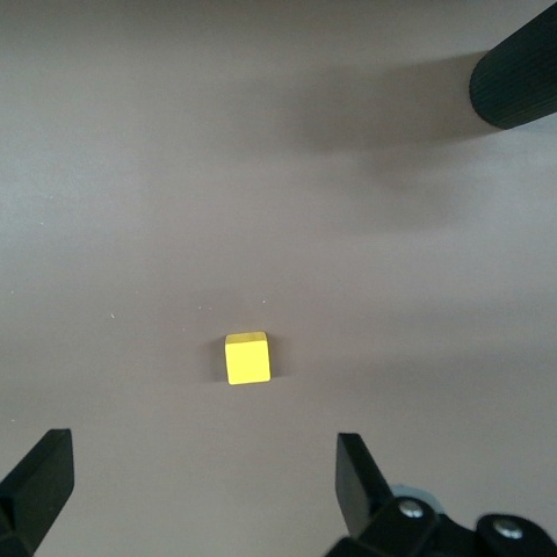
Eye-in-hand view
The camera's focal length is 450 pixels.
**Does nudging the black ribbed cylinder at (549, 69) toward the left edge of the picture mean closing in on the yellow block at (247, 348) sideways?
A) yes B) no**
A) yes

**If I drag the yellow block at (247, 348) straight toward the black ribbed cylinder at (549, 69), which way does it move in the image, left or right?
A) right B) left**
A) right

